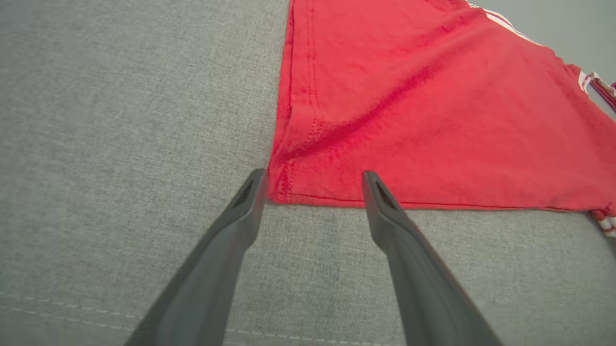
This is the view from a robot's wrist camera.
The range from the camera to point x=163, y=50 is 14.1 cm.
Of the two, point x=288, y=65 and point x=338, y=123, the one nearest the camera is point x=338, y=123.
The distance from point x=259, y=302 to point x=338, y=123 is 9.9 cm.
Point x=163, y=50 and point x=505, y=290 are 25.7 cm apart.
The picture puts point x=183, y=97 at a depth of 13.2 cm.
